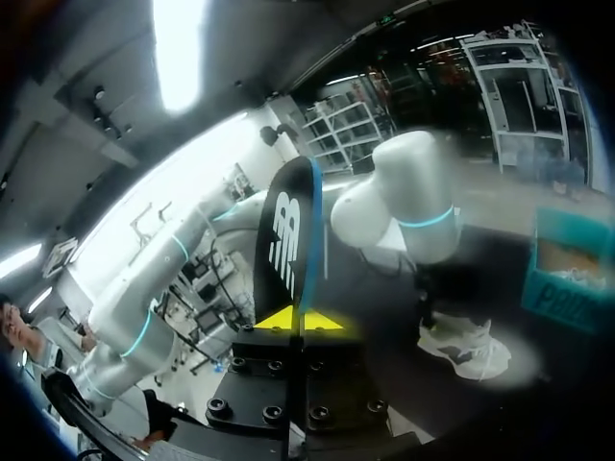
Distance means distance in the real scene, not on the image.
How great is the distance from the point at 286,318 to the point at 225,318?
6.684 feet

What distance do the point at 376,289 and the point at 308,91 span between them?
5354mm

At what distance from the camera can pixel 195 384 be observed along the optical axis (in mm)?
1539

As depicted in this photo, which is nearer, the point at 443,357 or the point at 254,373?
the point at 254,373

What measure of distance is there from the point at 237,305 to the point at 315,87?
5.060 m

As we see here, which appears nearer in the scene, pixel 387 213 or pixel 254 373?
pixel 254 373

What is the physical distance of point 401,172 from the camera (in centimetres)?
22.1

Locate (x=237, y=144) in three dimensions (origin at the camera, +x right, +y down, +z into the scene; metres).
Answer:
(-1.494, -2.093, 4.308)

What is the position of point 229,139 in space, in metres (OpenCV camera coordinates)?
(-1.691, -2.198, 4.203)

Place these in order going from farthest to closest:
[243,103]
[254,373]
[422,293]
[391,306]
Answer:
1. [243,103]
2. [391,306]
3. [422,293]
4. [254,373]

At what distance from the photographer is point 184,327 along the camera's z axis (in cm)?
254.3

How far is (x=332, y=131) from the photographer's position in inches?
160.33

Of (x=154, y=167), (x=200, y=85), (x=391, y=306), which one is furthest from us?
(x=154, y=167)

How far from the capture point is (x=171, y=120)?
3447 millimetres

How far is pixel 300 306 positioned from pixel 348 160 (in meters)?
4.780

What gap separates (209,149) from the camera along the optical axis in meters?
4.026

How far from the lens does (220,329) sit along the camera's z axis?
1.692 meters

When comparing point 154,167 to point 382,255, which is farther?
point 154,167

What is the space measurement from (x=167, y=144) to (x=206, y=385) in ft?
15.201

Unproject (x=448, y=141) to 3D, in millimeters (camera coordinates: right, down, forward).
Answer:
(3056, -1903, 3074)

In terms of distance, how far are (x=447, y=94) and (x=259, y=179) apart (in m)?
4.615

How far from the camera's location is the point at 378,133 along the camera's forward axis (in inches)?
123.82

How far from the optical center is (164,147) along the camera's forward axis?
3.550 m
